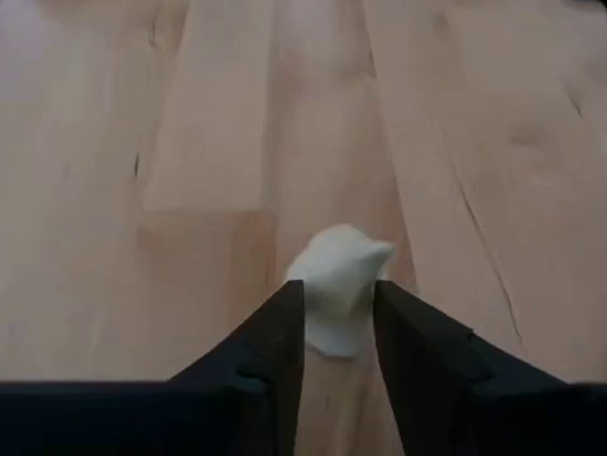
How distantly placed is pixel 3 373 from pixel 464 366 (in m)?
0.119

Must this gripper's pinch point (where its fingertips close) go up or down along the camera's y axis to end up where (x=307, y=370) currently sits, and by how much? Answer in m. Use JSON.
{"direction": "down", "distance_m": 0.021}

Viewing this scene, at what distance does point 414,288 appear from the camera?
134mm

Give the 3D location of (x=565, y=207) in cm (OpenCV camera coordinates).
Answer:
(10.3, -0.8, 15.8)

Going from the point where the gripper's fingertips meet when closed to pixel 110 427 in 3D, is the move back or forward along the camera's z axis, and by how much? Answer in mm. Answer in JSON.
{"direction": "back", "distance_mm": 73}

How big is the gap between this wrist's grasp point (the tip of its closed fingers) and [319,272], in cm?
1.2

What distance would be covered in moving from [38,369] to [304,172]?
10.6cm

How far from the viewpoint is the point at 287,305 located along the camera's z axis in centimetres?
8.9

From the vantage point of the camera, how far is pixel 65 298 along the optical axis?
0.124m

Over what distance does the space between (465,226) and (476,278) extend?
2.1 centimetres

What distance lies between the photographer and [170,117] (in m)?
0.171

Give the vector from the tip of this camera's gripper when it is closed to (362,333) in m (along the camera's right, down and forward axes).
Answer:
(0.006, 0.010, 0.008)

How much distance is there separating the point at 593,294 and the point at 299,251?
0.334 ft

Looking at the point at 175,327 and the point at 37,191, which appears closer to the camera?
the point at 175,327

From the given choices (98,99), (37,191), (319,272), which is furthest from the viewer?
(98,99)

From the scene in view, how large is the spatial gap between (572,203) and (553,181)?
0.011m

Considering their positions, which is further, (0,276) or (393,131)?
(393,131)

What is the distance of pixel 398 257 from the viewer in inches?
5.53

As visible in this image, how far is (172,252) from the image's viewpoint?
0.445 feet

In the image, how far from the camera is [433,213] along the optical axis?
0.500 ft

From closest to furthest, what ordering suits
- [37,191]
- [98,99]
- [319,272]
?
[319,272]
[37,191]
[98,99]

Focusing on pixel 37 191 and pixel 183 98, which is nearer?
pixel 37 191

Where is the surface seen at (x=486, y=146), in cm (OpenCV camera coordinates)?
(7.8, -3.5, 17.4)

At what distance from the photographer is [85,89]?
0.177m

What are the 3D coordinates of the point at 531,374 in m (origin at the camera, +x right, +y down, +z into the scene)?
(0.035, 0.022, 0.061)

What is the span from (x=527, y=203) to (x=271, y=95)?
0.116 meters

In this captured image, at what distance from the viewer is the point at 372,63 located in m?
0.200
